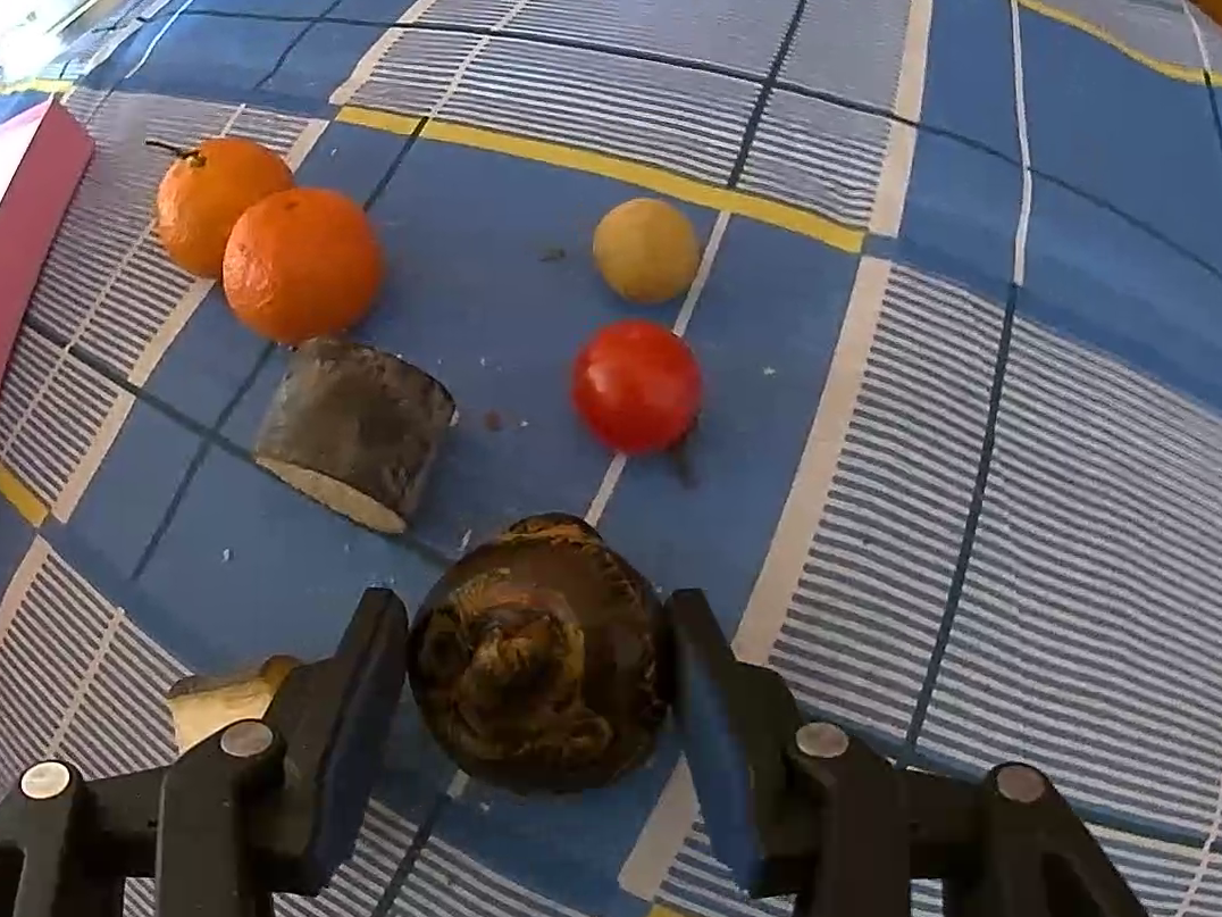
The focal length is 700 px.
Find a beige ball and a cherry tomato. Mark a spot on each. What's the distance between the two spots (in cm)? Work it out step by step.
Beige ball: pixel (644, 248), depth: about 14.9 cm
Cherry tomato: pixel (637, 386), depth: about 13.2 cm
Gap across the image: about 3.2 cm
Depth gap = 14.9 - 13.2 = 1.7 cm
Total distance = sqrt(gap across the image^2 + depth gap^2) = sqrt(3.2^2 + 1.7^2) = 3.6 cm
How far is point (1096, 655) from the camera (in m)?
0.106
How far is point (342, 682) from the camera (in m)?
0.087
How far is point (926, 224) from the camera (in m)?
0.153
